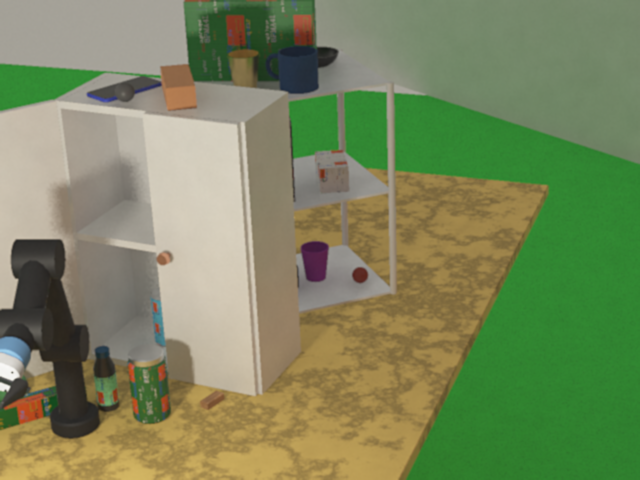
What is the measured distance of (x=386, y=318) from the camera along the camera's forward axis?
9.811 feet

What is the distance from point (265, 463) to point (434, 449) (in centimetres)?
163.1

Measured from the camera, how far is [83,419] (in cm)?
257.9

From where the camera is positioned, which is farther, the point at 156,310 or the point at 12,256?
the point at 156,310

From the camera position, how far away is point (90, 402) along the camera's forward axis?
8.650 feet

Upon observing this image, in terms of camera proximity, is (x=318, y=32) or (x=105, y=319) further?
(x=318, y=32)

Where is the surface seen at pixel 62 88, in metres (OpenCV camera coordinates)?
(-1.497, -0.881, 7.539)

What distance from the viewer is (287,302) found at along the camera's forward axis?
2.759m

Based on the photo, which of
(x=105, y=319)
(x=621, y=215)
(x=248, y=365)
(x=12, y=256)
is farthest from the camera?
(x=621, y=215)

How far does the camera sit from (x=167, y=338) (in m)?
2.733

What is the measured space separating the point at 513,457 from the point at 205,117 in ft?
6.273

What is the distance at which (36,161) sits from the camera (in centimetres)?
264.0

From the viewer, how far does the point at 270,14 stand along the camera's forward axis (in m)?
2.862

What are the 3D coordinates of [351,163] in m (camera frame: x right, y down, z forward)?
(0.077, -0.187, 3.161)

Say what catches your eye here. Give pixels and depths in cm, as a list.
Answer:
- cup (244, 67): 283.6 cm
- bottle (105, 380): 263.6 cm

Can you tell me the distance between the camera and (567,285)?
5008 mm

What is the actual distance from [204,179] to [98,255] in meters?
0.425

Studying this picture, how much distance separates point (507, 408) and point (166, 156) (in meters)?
2.039
